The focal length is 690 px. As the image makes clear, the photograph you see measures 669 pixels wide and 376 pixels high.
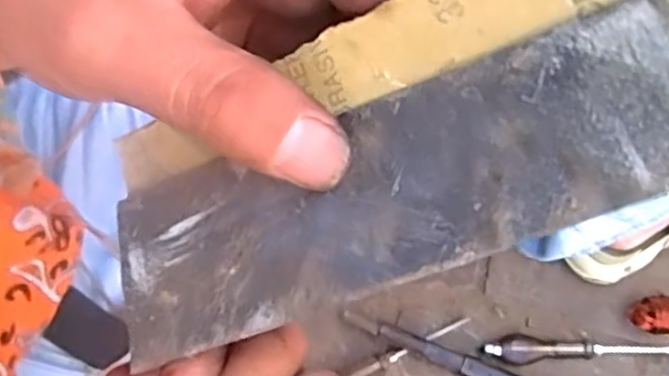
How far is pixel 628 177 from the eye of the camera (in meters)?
0.12

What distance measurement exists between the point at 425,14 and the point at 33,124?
1.232ft

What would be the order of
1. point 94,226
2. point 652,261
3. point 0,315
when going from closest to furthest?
point 0,315 < point 94,226 < point 652,261

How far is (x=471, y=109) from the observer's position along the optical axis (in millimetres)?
135

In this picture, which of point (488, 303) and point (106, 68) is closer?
point (106, 68)

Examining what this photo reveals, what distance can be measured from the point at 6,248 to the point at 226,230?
0.656ft

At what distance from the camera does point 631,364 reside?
71.6 cm

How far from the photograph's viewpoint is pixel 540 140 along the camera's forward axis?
12.6cm

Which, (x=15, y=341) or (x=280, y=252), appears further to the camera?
(x=15, y=341)

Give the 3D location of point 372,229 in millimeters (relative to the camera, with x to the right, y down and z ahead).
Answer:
(8, 9, 145)

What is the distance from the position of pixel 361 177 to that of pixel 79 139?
0.33 m

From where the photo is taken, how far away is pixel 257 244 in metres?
0.16

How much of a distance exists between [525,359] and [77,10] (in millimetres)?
671

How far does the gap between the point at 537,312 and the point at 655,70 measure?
68.1cm

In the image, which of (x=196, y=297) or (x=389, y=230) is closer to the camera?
(x=389, y=230)

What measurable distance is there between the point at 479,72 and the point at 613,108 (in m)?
0.03

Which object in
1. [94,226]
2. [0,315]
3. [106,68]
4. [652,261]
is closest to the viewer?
[106,68]

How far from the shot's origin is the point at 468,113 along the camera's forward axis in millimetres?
136

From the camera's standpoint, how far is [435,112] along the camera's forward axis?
0.14m

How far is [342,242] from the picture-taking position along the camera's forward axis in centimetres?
14.8

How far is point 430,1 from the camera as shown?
0.14 meters

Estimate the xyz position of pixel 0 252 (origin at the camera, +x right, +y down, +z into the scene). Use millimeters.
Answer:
(-148, 28, 322)

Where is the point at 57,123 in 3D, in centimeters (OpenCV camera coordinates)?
(-17.6, -4.2, 45.5)
